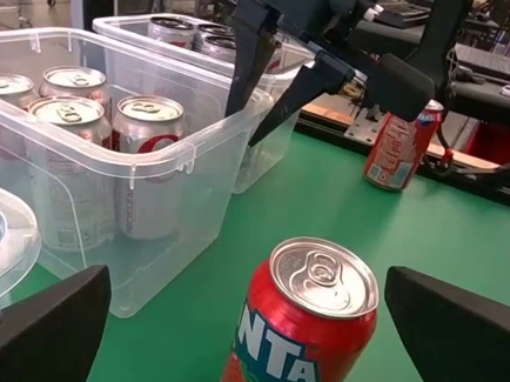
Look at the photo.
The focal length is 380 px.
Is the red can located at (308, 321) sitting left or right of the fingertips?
right
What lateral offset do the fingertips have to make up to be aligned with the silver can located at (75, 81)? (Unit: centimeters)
13.3 cm to the left
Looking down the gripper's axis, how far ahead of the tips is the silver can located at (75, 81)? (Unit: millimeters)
252 mm
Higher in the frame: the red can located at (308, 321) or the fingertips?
the fingertips
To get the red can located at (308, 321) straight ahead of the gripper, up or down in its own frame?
down
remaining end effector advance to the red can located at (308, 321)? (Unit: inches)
1.7 in
